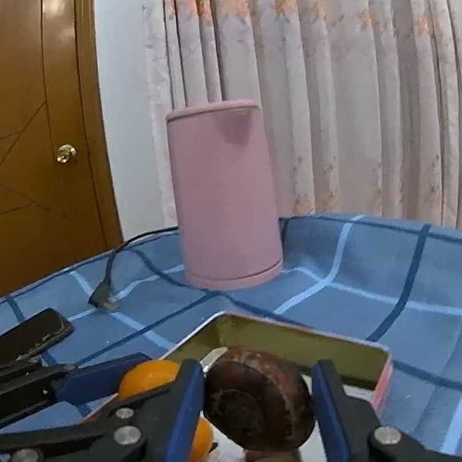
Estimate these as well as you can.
Which is horizontally closer to the image's right edge, the brass knob at x=67, y=153 or the dark brown fruit at x=257, y=394?

the dark brown fruit

If we keep only the pixel columns to the right of the brass knob at x=67, y=153's center, is the dark brown fruit at x=257, y=394's center kept?

yes

Does `assert z(the dark brown fruit at x=257, y=394) <= z(the brass knob at x=67, y=153)` pass, with z the distance along the camera's optical axis?

yes

